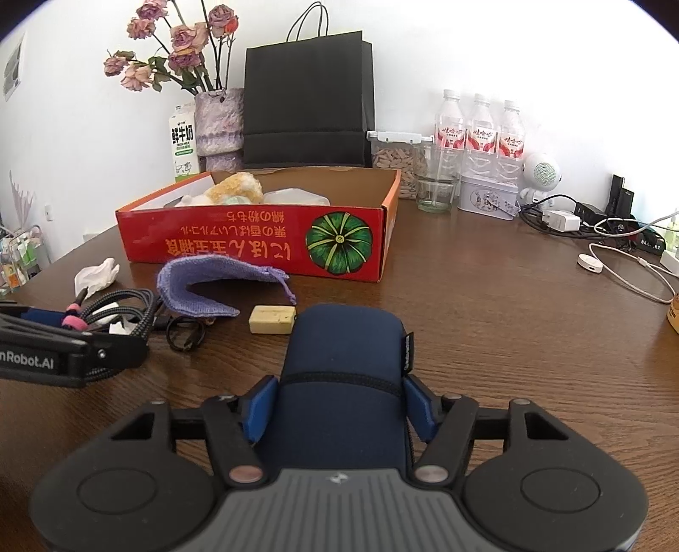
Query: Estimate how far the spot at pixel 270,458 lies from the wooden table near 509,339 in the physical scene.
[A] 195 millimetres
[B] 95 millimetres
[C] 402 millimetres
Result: [A] 195 millimetres
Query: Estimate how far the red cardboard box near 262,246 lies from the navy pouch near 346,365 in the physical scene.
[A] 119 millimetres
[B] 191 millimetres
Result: [B] 191 millimetres
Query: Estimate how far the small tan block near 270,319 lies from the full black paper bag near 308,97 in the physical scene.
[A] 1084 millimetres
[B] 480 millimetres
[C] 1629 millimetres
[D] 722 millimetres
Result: [B] 480 millimetres
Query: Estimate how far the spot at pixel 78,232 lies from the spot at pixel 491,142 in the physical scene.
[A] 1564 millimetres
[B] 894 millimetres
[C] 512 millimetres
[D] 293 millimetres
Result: [A] 1564 millimetres
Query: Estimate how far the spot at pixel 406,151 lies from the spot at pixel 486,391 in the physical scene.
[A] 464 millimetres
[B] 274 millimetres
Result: [A] 464 millimetres
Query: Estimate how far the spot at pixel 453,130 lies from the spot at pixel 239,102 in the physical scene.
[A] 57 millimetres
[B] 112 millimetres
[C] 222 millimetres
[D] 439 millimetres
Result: [D] 439 millimetres
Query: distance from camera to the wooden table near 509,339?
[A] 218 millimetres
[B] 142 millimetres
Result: [A] 218 millimetres
